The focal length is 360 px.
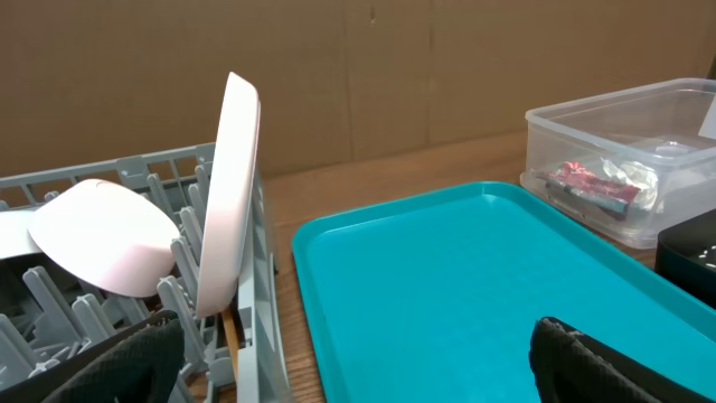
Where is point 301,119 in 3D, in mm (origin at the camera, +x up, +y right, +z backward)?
(132, -92, -575)

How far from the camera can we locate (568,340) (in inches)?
3.15

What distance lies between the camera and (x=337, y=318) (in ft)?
1.064

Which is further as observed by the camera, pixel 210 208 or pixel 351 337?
pixel 351 337

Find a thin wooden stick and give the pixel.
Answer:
(229, 329)

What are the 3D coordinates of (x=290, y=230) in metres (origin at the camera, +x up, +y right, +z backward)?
(-0.035, -0.089, -0.467)

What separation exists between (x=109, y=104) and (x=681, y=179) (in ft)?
2.183

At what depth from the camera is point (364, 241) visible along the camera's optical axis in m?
0.425

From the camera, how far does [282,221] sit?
0.486 meters

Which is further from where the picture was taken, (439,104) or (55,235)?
(439,104)

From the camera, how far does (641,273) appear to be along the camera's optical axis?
326 millimetres

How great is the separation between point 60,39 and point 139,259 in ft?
1.133

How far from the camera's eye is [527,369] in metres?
0.266

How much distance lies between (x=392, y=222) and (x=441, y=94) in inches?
11.34

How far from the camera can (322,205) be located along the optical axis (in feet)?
1.693

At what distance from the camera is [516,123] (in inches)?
27.57

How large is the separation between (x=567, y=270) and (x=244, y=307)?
1.008 feet

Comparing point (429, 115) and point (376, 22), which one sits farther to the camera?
point (429, 115)
